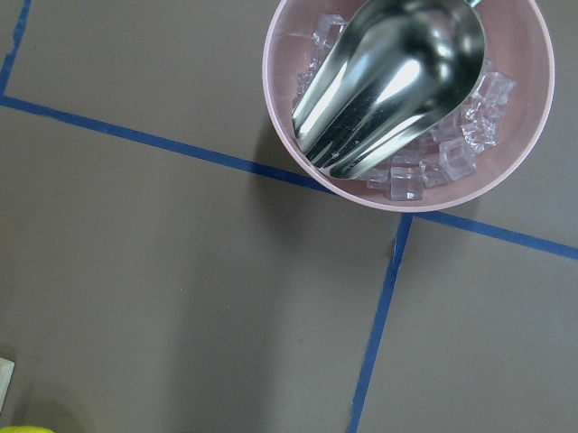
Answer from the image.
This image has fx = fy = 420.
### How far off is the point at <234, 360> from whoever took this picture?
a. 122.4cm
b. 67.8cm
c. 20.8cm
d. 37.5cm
d

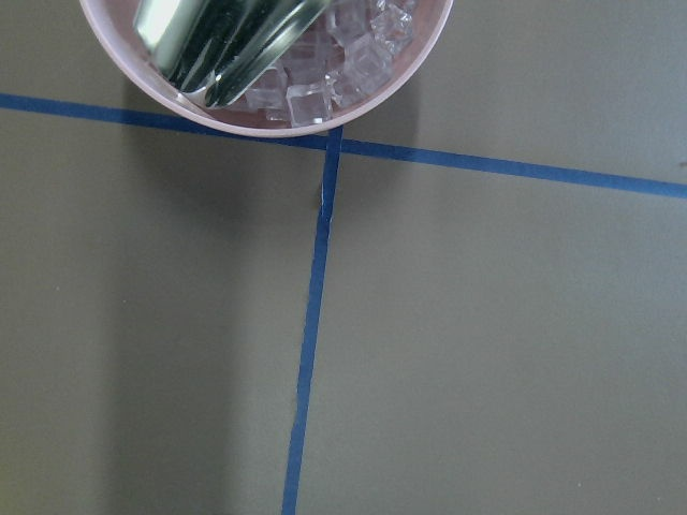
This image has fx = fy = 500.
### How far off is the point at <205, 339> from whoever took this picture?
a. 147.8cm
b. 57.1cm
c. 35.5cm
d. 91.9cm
c

